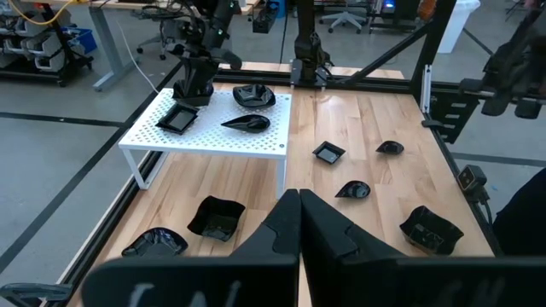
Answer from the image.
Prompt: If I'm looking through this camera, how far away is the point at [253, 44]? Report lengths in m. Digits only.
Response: 3.264

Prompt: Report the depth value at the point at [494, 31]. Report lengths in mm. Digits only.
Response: 3757

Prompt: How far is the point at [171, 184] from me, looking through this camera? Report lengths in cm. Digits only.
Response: 61.9

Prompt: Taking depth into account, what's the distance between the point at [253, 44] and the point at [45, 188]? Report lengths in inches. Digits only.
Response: 97.8

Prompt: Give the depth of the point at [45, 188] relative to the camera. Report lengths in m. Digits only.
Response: 1.666

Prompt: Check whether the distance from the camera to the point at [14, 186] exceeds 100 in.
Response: No

